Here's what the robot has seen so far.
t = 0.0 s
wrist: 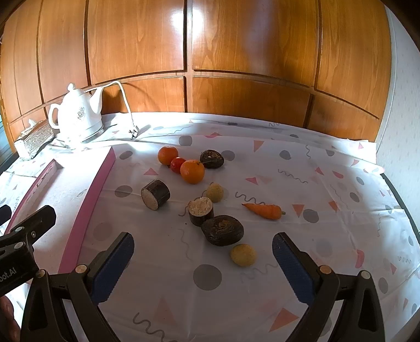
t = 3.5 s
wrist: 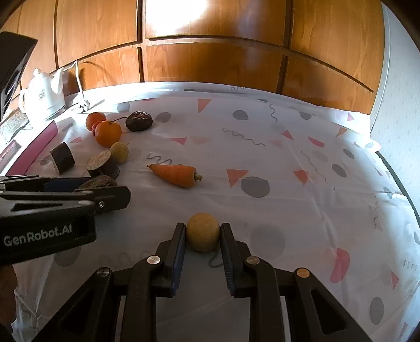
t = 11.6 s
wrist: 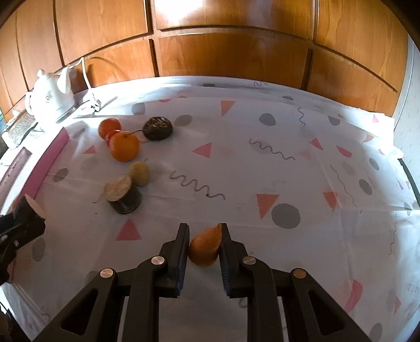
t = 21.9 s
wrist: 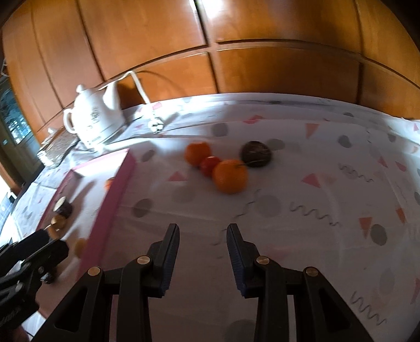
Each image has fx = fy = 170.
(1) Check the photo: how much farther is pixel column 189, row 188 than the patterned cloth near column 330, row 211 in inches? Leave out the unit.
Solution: 2.4
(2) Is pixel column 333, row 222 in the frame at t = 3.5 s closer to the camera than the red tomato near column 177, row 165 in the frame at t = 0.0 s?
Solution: yes
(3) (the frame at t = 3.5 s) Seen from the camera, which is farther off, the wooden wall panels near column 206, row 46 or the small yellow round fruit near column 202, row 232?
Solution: wooden wall panels
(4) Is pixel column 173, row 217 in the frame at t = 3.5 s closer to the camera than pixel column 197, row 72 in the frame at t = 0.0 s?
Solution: yes
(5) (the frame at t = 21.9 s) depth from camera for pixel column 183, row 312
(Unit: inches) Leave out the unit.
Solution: 4.2
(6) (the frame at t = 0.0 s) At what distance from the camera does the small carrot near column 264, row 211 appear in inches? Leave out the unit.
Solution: 8.8
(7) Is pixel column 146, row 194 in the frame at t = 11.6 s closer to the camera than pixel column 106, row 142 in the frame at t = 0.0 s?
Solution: yes
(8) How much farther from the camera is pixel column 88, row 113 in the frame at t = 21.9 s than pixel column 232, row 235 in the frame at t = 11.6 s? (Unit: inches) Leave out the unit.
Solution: 7.9
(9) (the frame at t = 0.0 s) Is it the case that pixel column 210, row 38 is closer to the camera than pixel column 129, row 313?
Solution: no
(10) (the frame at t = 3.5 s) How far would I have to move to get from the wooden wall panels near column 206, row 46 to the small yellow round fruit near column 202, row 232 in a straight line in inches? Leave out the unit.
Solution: 17.1
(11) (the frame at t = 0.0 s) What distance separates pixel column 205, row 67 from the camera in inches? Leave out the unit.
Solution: 16.5
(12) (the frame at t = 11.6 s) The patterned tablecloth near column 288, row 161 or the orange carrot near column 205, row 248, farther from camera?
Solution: patterned tablecloth
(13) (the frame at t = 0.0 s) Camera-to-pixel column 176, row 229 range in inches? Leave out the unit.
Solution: 7.9
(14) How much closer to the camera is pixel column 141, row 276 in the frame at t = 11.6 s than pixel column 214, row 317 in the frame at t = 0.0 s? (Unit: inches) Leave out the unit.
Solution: 2.2
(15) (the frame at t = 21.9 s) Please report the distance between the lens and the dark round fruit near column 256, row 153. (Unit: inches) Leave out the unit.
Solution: 8.7
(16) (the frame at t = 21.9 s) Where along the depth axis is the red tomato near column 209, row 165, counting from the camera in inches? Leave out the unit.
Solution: 8.4
